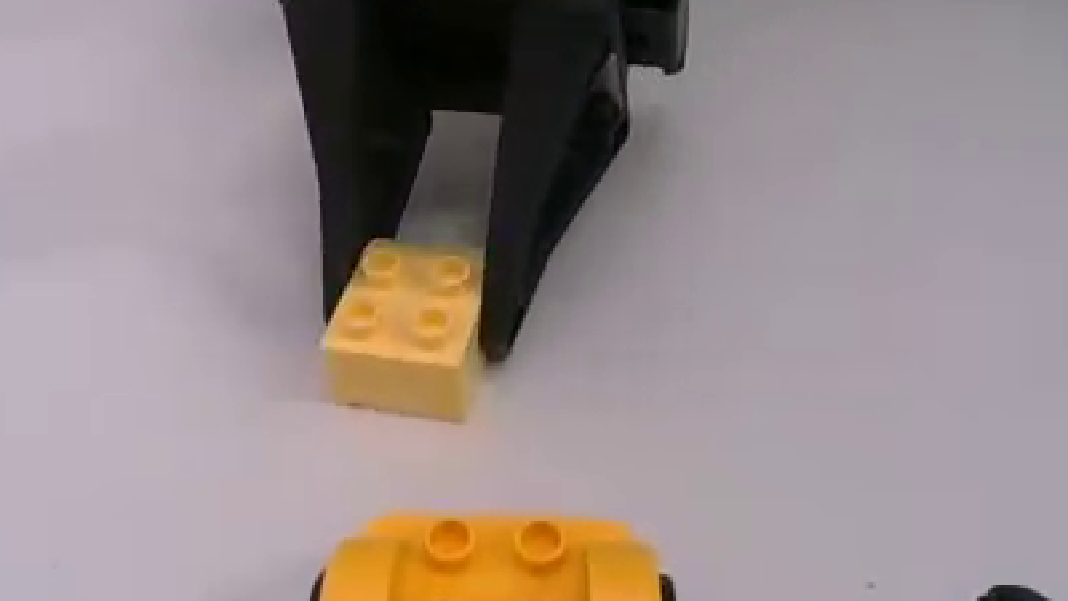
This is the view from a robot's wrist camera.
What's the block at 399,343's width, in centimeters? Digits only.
3.2
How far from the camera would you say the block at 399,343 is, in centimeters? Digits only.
22.6
